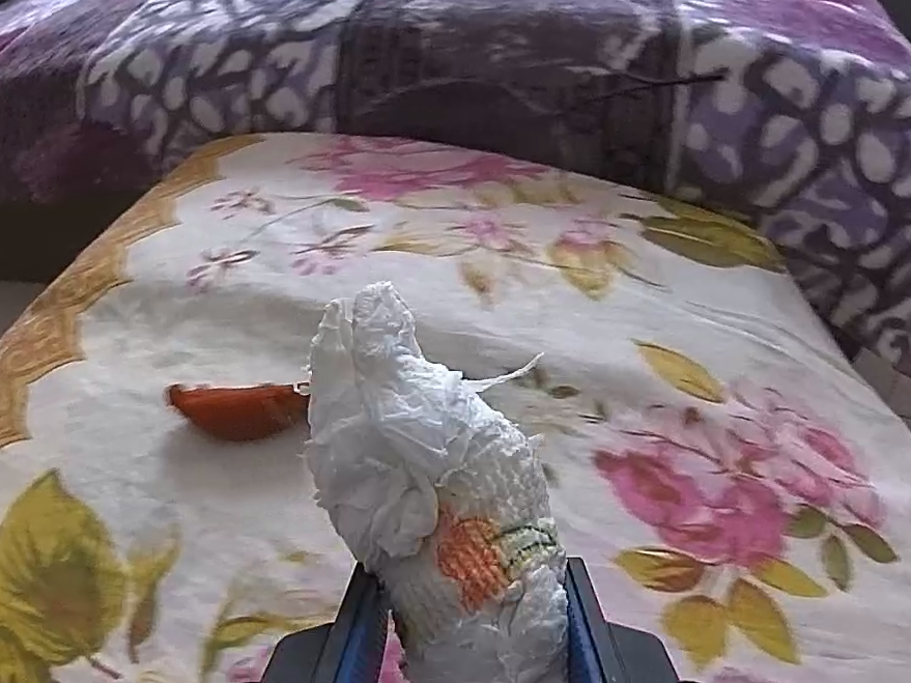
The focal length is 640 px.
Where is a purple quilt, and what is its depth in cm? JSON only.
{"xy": [635, 35], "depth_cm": 38.7}
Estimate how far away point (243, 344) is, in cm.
32.7
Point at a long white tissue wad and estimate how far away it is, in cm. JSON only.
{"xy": [428, 484], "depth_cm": 10.3}
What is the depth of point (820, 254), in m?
0.421
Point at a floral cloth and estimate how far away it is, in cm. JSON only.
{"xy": [94, 564], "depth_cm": 25.5}
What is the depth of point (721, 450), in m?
0.282
